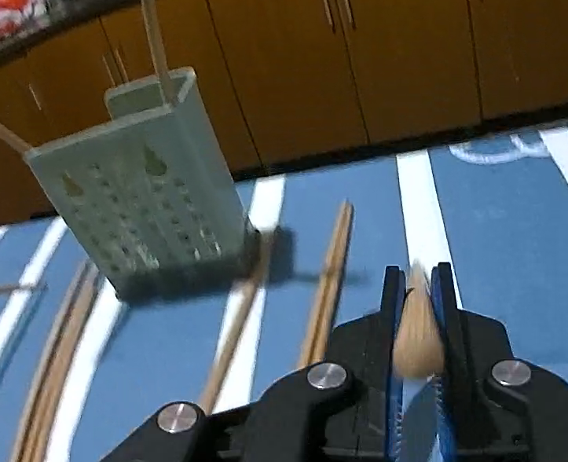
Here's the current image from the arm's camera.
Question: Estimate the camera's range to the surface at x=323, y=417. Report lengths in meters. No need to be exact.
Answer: 0.08m

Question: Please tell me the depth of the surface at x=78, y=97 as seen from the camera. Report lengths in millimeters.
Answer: 1606mm

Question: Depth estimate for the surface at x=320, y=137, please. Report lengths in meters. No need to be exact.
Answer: 1.59m

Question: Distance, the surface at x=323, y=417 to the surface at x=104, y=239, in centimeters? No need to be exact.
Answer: 31cm

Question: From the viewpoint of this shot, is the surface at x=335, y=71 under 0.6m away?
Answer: no

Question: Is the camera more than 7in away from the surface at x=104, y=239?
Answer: yes

